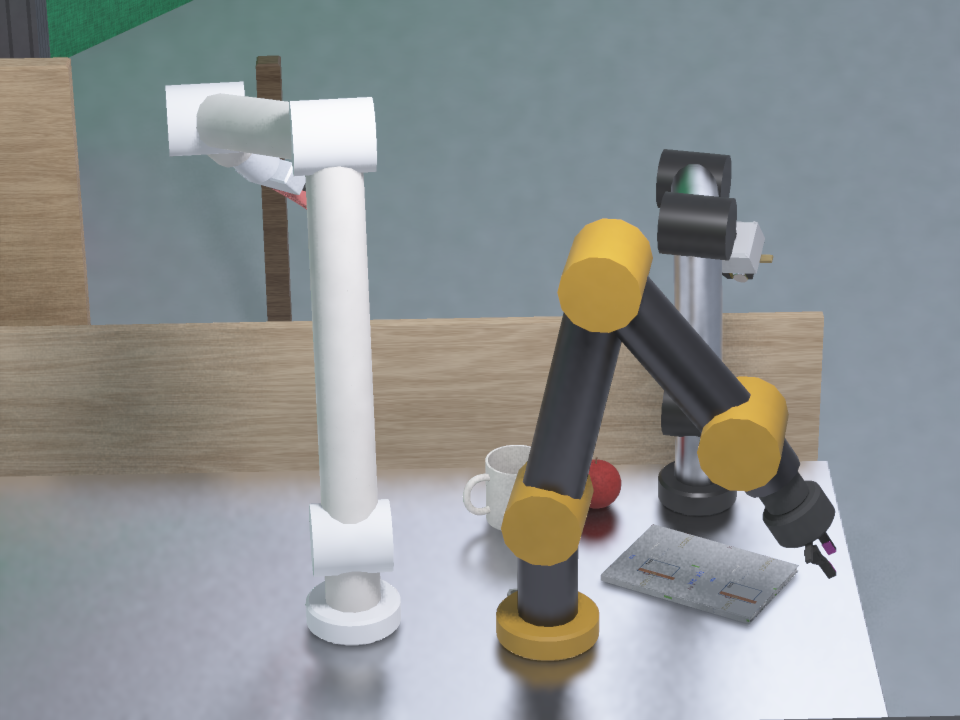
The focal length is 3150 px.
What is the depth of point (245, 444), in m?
4.52
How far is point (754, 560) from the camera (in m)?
4.11
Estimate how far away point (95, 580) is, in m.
4.10
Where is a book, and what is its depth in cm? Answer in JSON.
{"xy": [700, 573], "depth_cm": 407.8}
